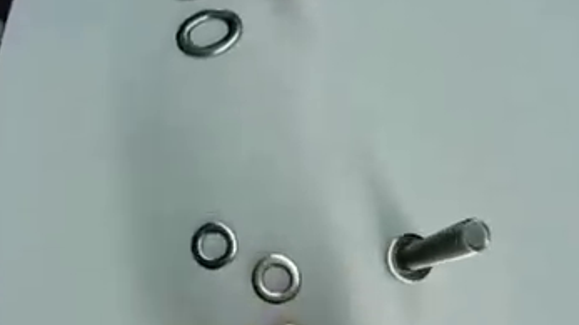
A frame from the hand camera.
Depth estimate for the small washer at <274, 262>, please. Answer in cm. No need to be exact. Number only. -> 14
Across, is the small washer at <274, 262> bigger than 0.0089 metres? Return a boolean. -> true
